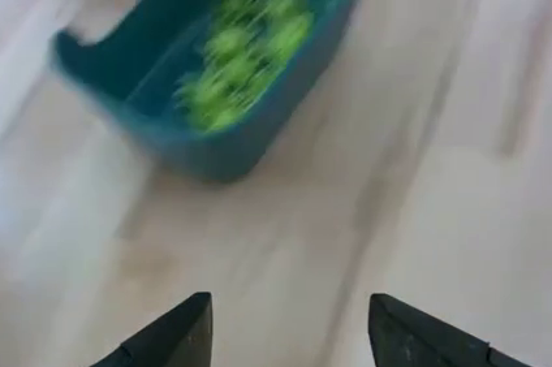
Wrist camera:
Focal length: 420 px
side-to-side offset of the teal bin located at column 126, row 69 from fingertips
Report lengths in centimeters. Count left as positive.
7.9
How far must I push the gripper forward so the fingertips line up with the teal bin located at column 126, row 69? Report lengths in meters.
0.147
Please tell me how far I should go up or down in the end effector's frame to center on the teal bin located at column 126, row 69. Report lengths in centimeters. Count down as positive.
-6.3
